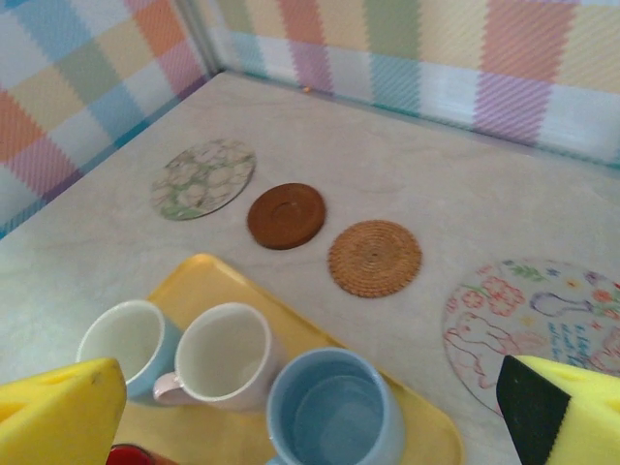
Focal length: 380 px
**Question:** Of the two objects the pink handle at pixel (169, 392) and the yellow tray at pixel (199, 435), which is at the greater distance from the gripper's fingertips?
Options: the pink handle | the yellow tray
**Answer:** the yellow tray

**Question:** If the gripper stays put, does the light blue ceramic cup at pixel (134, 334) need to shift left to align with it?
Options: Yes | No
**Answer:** No

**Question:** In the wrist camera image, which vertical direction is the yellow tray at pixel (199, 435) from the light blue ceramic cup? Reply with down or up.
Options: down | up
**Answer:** down

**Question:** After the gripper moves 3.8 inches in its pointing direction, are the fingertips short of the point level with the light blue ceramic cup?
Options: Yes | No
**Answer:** Yes

